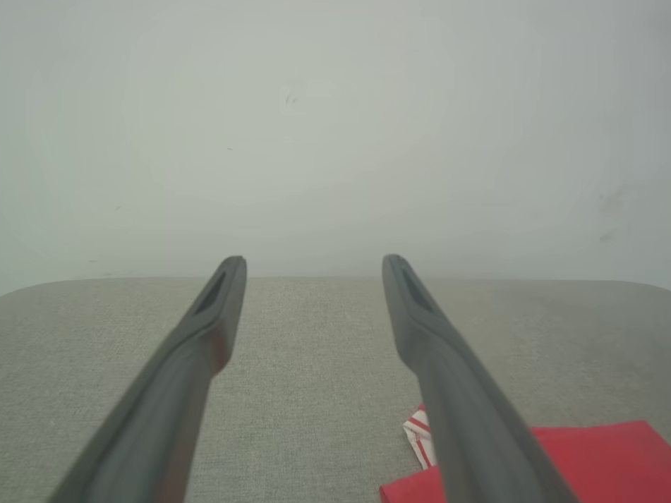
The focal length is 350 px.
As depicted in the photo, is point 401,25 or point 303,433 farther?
point 401,25

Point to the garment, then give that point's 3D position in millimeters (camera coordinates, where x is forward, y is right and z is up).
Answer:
(612,465), at (261, 211, -164)

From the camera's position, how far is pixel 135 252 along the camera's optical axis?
26.43 inches

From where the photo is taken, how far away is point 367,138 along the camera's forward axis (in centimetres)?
64.2

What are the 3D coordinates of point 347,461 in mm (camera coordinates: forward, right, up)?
(254, 9, -153)

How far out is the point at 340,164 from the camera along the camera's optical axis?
0.654m

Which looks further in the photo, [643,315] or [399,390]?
[643,315]

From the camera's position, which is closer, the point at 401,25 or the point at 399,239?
the point at 401,25

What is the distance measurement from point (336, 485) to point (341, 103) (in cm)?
56.6

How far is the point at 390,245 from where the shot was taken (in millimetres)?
734

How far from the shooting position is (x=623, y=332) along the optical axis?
439 millimetres

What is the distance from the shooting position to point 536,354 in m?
0.381

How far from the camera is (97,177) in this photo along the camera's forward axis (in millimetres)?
605

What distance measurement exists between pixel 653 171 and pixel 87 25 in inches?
45.44

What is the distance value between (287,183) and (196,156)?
17.0 cm

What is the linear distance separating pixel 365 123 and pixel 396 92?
0.077 metres

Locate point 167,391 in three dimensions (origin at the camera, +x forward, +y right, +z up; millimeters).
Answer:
(63, -31, -26)

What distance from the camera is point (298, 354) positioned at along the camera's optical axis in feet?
1.151
